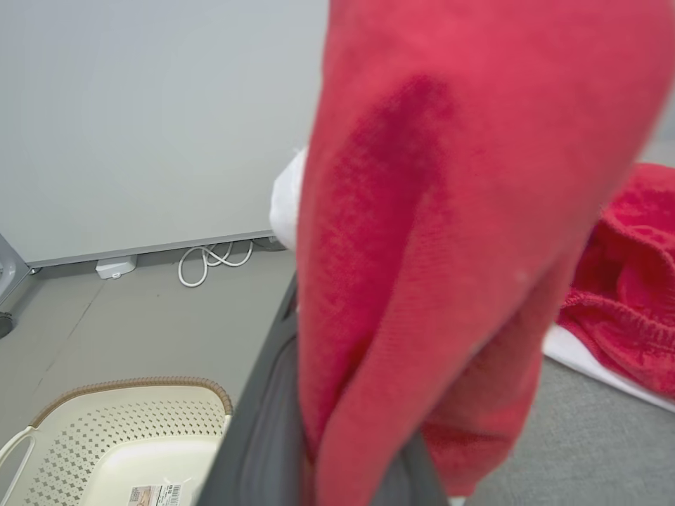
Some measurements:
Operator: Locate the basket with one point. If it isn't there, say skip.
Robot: (110, 429)
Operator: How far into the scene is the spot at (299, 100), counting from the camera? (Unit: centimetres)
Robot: 66.7 cm.
